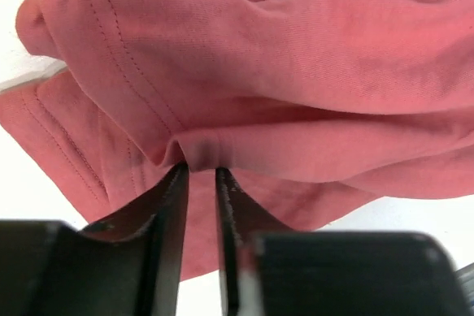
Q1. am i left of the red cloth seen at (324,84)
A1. yes

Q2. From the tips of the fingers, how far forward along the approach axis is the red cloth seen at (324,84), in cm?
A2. 1.5 centimetres

